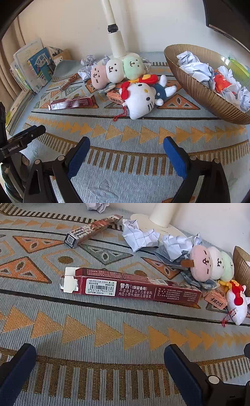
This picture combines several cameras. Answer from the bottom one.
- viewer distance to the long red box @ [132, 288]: 17 centimeters
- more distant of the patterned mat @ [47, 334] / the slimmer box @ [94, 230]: the slimmer box
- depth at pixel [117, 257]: 22 centimeters
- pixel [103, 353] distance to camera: 13 centimeters
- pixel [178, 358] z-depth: 9 centimeters
